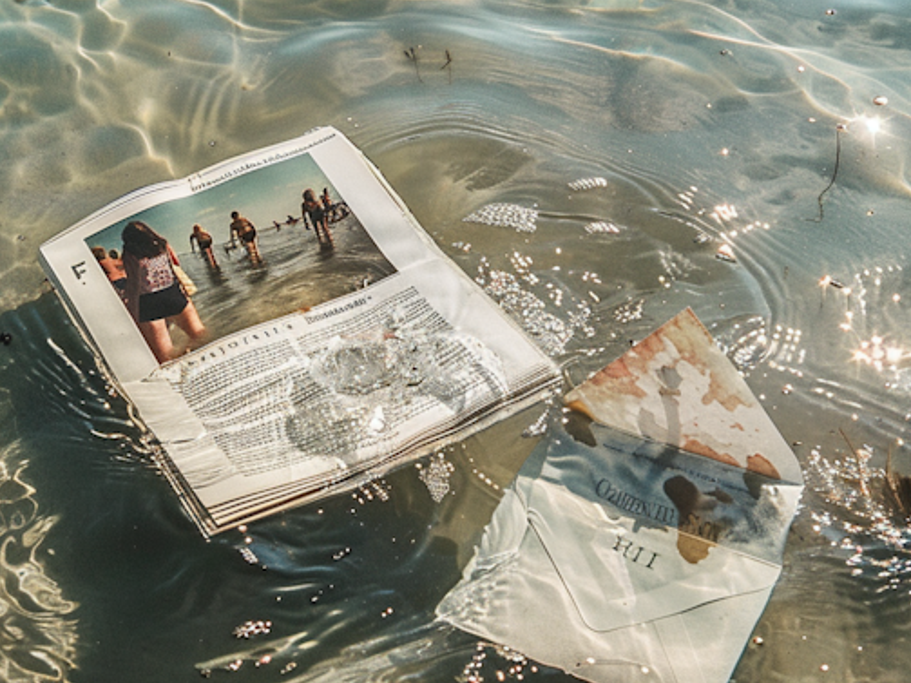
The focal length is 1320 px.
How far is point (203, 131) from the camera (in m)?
1.00
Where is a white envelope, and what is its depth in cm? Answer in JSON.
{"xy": [640, 528], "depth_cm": 74.4}
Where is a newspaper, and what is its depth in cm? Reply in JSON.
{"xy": [287, 327], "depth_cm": 82.8}
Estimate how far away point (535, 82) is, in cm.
104.3
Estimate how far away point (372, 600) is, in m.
0.73
